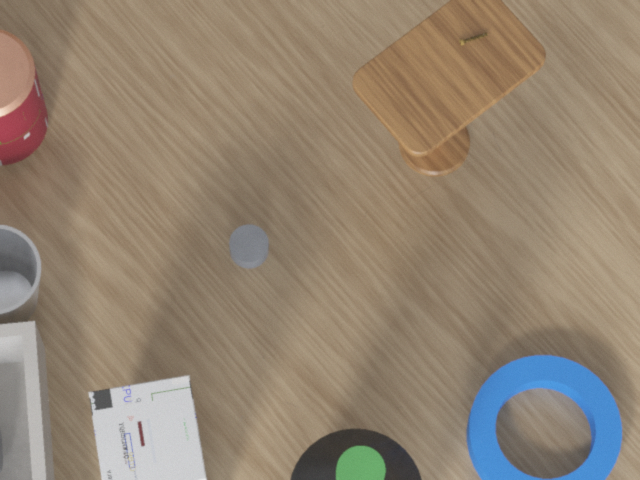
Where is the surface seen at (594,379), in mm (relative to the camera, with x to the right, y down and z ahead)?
(208, 106, 1645)

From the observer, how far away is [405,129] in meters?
1.559

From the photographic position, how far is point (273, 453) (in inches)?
64.82

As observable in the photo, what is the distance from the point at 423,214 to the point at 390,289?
0.067 metres

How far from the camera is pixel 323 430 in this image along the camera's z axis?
1.653 m

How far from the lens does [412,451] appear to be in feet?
5.411

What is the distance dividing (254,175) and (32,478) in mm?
312

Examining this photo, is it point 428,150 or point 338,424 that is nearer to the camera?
point 428,150

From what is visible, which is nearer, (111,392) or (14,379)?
(111,392)

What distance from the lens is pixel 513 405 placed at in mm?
1662

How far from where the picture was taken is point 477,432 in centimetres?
163.0

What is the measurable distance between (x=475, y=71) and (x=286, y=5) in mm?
243

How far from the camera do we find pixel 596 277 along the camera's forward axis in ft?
5.562

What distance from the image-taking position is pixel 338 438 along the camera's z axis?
1.398 meters

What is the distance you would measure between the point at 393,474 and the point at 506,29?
1.258 feet

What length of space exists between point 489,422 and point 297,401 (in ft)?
0.486

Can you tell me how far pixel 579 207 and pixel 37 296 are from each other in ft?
1.412

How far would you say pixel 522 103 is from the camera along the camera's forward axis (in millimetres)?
1739

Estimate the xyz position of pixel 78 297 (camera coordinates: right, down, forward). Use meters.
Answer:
(-0.187, 0.045, 1.681)

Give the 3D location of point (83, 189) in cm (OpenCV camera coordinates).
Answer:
(-18.6, -4.0, 170.8)
